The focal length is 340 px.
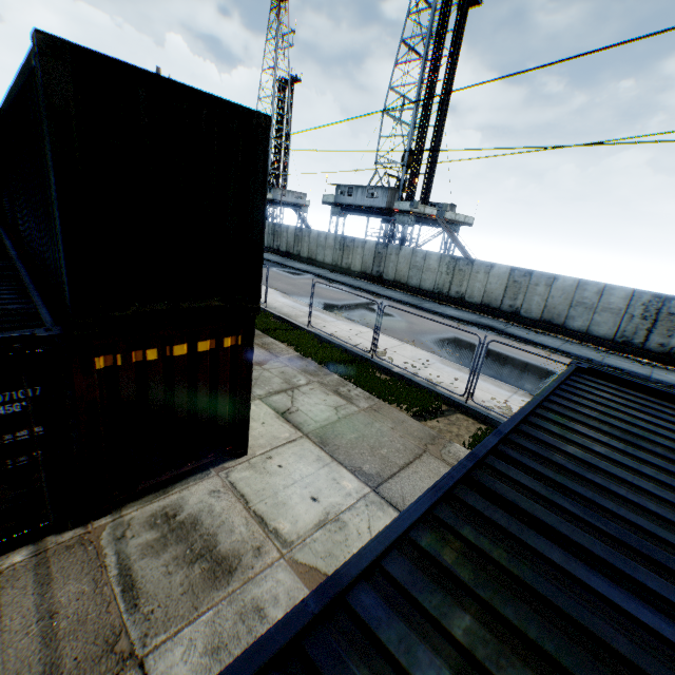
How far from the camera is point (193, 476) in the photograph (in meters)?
6.16

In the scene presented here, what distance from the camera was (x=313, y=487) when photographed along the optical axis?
6.29m

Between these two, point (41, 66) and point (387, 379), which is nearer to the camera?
point (41, 66)

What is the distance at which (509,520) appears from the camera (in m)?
2.39

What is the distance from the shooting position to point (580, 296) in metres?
18.9

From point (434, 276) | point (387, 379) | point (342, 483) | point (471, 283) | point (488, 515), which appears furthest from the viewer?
point (434, 276)

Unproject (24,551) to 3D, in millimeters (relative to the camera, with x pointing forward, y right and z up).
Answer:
(4539, -4206, -2872)

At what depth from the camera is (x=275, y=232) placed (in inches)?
1486

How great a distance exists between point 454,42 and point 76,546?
4446 cm

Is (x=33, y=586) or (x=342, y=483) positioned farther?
(x=342, y=483)

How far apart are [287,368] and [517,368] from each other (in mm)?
9910

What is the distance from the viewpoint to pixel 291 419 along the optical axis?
827cm

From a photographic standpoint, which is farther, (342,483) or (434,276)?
(434,276)

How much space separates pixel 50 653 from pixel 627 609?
5.32m

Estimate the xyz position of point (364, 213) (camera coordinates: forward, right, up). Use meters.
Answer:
(36.12, 2.88, 13.26)

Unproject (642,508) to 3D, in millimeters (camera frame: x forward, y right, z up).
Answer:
(2713, 2454, -1378)

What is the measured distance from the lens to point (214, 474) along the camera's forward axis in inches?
247

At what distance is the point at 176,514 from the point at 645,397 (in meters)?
7.36

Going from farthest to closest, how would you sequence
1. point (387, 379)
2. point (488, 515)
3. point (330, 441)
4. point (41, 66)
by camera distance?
1. point (387, 379)
2. point (330, 441)
3. point (41, 66)
4. point (488, 515)

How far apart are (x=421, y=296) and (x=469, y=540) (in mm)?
24552

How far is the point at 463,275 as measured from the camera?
2342 cm

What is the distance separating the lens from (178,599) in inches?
167

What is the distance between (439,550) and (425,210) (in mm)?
34237
